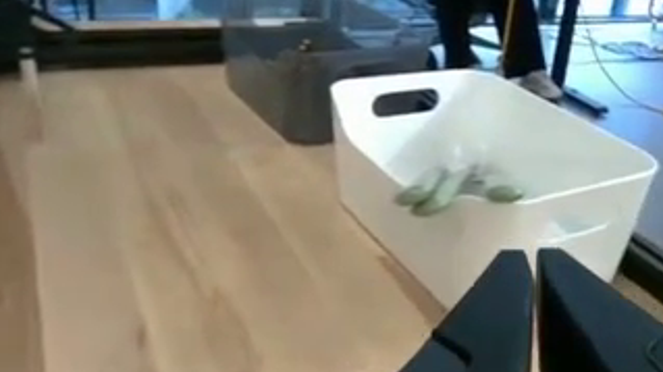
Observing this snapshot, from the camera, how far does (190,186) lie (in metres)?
0.50

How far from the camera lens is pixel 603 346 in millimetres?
67

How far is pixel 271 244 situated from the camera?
17.30 inches

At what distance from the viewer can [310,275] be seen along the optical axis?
16.12 inches

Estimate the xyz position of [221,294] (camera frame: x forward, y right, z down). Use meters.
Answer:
(0.392, -0.058, 0.059)

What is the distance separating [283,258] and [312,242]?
1.01 inches

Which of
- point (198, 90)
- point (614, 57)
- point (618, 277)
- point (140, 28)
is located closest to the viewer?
point (618, 277)

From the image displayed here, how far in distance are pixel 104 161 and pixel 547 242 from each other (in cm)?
33.6

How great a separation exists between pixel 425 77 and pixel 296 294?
20.0 cm

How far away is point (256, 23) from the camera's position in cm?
69.2

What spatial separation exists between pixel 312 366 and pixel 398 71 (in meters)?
0.30

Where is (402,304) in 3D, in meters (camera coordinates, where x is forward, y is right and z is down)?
(0.383, 0.041, 0.067)

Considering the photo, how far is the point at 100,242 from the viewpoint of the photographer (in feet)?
1.43

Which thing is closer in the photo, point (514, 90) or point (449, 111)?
point (514, 90)

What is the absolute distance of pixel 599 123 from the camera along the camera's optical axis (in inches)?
117.36

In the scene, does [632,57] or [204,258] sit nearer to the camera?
[204,258]

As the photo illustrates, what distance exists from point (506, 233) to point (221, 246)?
0.19 metres

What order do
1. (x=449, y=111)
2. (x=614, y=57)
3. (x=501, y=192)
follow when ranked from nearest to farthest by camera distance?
(x=501, y=192), (x=449, y=111), (x=614, y=57)

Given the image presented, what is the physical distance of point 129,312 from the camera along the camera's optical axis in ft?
1.23

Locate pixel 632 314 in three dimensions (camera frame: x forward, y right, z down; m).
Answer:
(0.074, 0.035, 0.015)

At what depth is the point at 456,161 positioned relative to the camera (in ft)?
1.73

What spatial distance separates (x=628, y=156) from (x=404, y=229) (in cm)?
14.5

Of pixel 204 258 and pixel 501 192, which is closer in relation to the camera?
pixel 501 192
